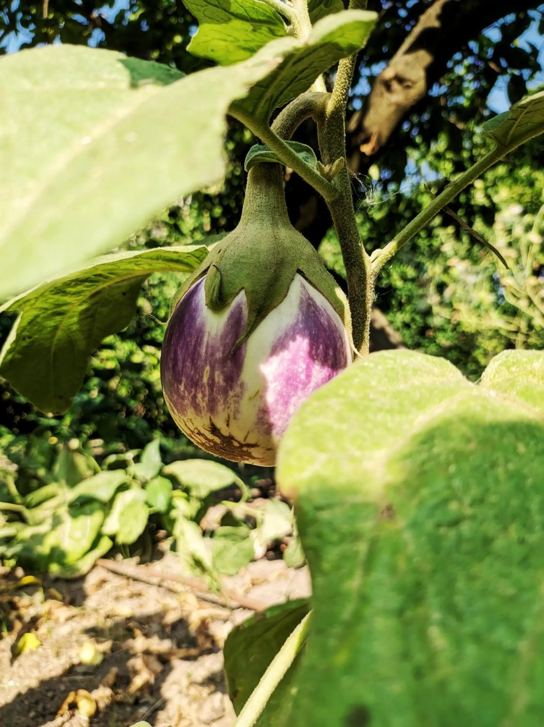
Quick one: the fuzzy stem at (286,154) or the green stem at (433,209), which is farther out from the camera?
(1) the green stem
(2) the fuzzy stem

1

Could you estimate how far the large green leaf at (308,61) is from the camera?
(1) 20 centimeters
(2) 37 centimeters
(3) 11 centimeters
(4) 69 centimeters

2

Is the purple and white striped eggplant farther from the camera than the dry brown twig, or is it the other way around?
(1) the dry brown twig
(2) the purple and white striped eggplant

1

